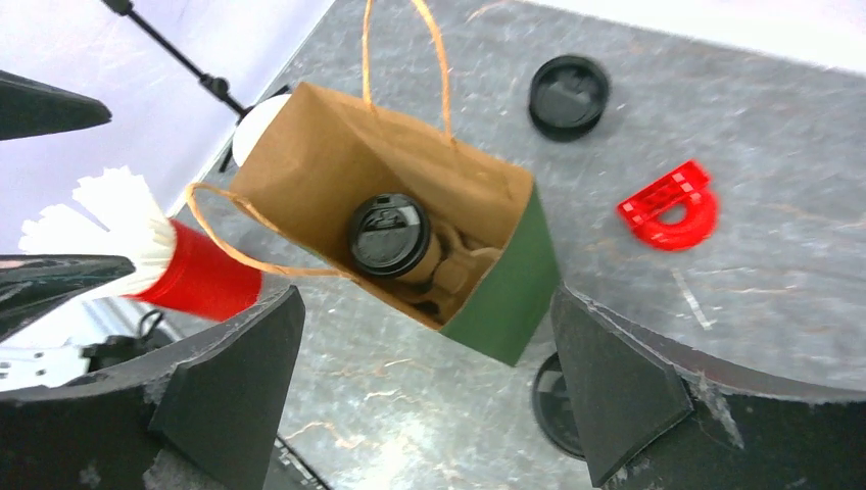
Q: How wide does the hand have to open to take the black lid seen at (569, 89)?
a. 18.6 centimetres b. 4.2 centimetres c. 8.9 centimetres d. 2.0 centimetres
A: c
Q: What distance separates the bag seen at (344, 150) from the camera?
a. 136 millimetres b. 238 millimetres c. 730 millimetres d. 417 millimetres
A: d
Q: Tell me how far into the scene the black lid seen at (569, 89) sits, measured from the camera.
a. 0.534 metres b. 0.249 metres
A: a
